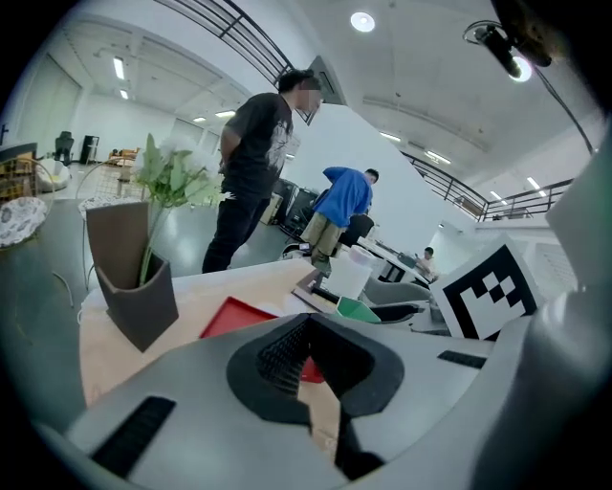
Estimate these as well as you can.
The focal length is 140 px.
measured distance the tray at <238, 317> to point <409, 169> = 3554mm
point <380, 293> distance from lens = 717mm
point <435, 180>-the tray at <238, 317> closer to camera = the tray at <238, 317>
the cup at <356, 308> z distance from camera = 196mm
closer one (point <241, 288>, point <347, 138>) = point <241, 288>
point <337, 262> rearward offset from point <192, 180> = 194mm
